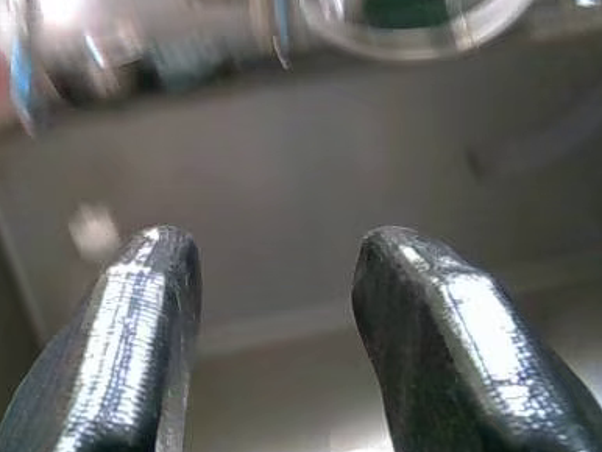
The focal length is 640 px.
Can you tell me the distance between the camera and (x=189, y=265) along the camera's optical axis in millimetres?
88

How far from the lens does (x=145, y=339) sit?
6.4 cm

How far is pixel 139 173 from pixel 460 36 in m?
0.253

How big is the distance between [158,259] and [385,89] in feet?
1.346

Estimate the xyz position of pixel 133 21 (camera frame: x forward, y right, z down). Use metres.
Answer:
(0.458, -0.128, -0.157)

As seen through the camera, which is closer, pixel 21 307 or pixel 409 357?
pixel 409 357

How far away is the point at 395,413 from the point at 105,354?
4.4 cm

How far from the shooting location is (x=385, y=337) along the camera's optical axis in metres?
0.090

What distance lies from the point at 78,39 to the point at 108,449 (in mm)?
453

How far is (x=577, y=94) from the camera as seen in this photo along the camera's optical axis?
19.50 inches

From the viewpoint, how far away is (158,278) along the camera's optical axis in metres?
0.073

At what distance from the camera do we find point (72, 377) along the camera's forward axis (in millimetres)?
59

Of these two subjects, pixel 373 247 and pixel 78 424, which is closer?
pixel 78 424

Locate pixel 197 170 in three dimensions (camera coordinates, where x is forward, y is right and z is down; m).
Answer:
(0.462, -0.079, -0.042)

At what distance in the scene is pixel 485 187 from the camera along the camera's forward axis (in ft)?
1.697

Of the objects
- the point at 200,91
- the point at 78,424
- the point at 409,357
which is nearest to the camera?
the point at 78,424

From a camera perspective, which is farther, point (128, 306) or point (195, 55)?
point (195, 55)

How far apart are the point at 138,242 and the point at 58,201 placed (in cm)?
39.8

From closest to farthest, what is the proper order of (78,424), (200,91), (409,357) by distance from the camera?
(78,424) < (409,357) < (200,91)

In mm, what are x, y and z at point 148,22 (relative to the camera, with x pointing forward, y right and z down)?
(460, -117, -156)

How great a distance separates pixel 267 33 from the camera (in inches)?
10.59

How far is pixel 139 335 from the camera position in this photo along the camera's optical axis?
64mm

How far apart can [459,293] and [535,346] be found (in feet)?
0.033
